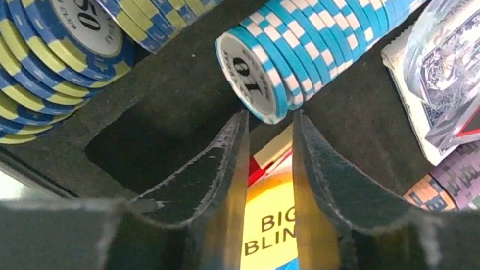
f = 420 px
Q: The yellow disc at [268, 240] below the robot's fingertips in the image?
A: yes
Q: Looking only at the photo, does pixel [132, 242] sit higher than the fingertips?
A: no
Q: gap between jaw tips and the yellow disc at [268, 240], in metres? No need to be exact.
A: 0.06
